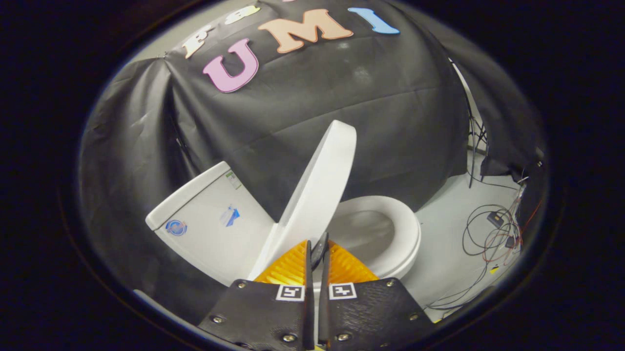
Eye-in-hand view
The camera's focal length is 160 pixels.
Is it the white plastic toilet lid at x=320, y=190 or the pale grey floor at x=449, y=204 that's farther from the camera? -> pale grey floor
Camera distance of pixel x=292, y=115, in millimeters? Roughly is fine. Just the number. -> 637
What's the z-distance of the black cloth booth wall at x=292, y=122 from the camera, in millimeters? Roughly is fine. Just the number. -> 652
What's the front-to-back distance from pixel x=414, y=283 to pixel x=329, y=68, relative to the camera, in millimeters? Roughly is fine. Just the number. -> 121
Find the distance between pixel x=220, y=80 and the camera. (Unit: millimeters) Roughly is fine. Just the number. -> 553
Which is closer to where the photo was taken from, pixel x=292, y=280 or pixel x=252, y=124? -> pixel x=292, y=280
